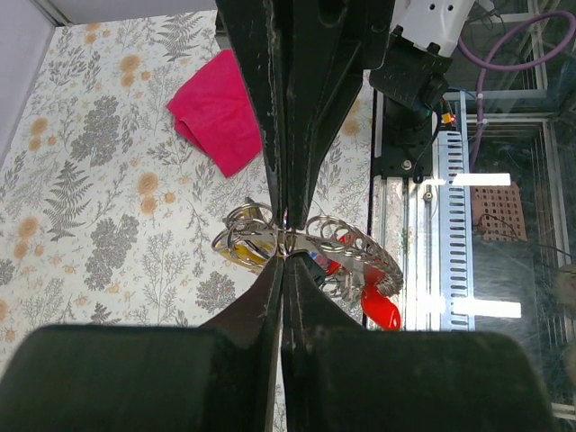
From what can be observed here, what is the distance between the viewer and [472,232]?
458mm

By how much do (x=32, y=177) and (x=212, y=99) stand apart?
38.0 centimetres

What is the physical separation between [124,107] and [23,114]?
239 mm

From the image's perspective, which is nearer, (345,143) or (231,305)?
(231,305)

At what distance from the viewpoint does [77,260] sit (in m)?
0.57

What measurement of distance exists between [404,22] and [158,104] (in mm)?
447

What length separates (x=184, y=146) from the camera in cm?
59.7

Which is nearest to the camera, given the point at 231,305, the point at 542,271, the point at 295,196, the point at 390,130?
the point at 231,305

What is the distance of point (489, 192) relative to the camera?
0.47 metres

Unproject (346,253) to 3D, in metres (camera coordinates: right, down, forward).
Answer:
(0.026, 0.015, 0.167)

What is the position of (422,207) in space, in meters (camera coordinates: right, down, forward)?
(0.183, -0.018, 0.482)

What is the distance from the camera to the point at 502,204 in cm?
46.2

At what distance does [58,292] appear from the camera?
559 mm

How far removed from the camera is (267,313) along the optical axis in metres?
0.09

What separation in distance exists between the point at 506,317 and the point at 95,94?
787mm

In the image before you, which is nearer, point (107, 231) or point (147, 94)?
point (107, 231)

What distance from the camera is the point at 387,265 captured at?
18.1cm
